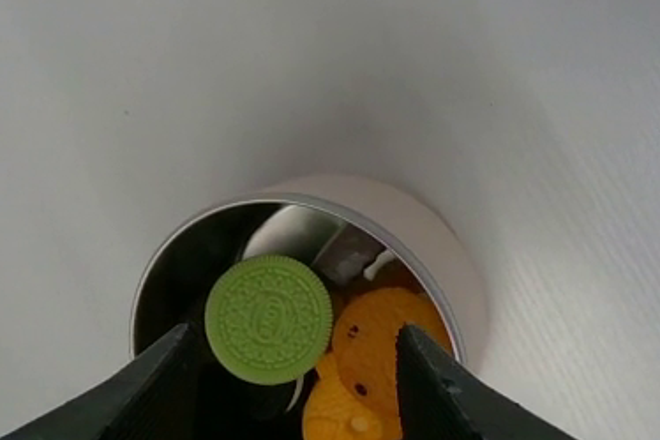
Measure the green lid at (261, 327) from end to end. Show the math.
Actual size ~ 4.4 cm
Endpoints: (225, 364), (315, 274)
Size in pixels = sqrt((315 - 225)**2 + (364 - 274)**2) = 127 px
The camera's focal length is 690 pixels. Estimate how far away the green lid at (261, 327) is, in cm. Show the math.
Depth = focal length * actual size / size in pixels = 690 * 4.4 / 127 = 23.9 cm
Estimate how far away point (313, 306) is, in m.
0.239
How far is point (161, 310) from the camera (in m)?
0.242
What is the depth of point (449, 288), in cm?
21.2
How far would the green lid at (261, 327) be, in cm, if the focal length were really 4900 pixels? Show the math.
Depth = focal length * actual size / size in pixels = 4900 * 4.4 / 127 = 169.8 cm
